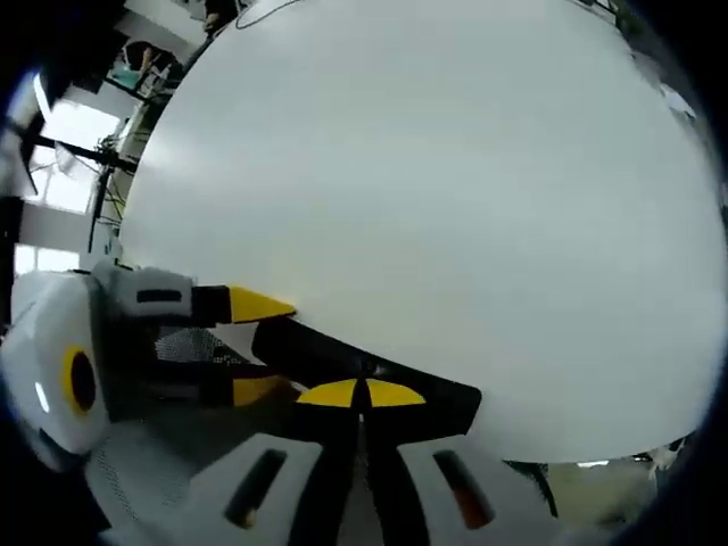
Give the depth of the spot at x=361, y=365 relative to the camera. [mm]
130 mm

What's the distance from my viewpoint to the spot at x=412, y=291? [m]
0.133 m

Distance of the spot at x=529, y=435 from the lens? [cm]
9.7 cm

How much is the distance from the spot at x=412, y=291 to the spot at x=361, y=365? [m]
0.051 m

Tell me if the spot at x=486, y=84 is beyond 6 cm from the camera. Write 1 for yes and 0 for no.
1

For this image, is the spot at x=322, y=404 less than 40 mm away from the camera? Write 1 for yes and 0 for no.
0

